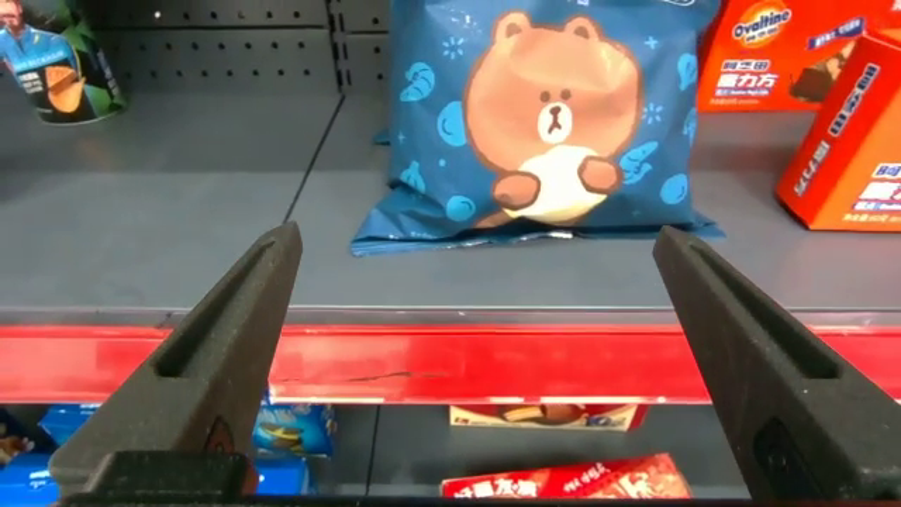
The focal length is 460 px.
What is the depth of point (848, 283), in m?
0.240
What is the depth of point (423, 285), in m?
0.245
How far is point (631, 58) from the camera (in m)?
0.227
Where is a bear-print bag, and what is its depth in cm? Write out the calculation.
Position in the image: (542, 128)
Endpoints: (390, 127), (696, 127)
Span in the image = 696 - 390 = 306 px
Actual span ≈ 16.4 cm
Distance = focal length * actual span / span in the image = 460 * 16.4 / 306 = 24.7 cm
